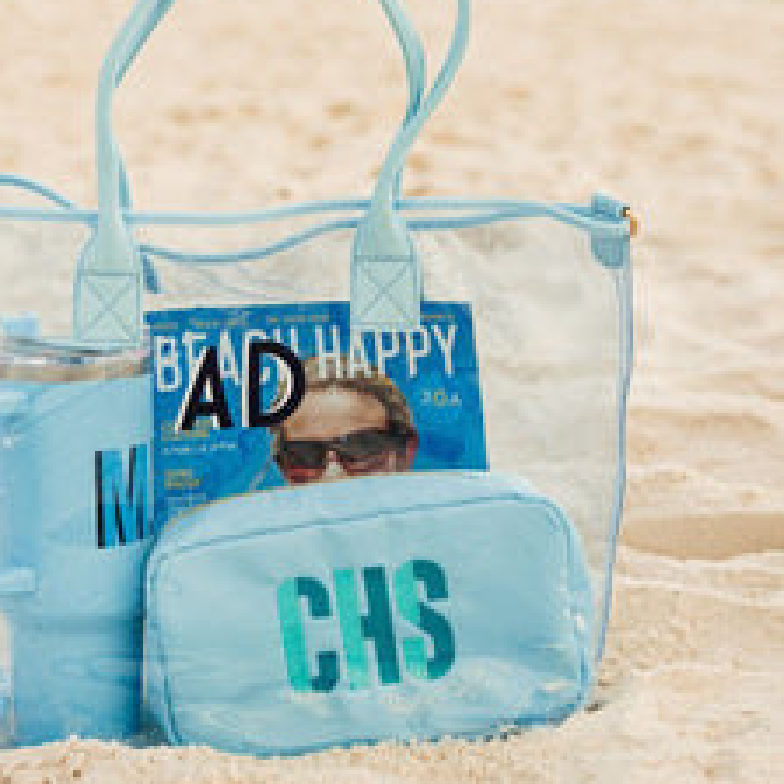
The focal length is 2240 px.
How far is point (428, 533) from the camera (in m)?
1.37
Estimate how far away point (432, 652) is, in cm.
137.0
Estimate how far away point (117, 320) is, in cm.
135.0
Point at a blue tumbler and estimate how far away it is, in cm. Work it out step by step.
Position in the image: (57, 526)
Endpoints: (36, 320), (75, 733)
Apparent size = sqrt((75 - 36)**2 + (733 - 320)**2) = 415 px
Physical size ~ 25.1 cm
Depth = focal length * physical size / apparent size = 2240 * 25.1 / 415 = 135.5 cm
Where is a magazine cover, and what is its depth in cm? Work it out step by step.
Position in the image: (309, 397)
Endpoints: (155, 411), (477, 386)
Apparent size = sqrt((477 - 155)**2 + (411 - 386)**2) = 323 px
Physical size ~ 20.2 cm
Depth = focal length * physical size / apparent size = 2240 * 20.2 / 323 = 140.1 cm
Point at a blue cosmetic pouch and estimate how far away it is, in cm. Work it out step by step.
Position in the image: (365, 614)
Endpoints: (145, 635), (589, 593)
Apparent size = sqrt((589 - 145)**2 + (635 - 593)**2) = 446 px
Physical size ~ 27.2 cm
Depth = focal length * physical size / apparent size = 2240 * 27.2 / 446 = 136.6 cm
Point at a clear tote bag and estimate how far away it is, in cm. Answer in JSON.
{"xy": [271, 428], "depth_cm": 139.8}
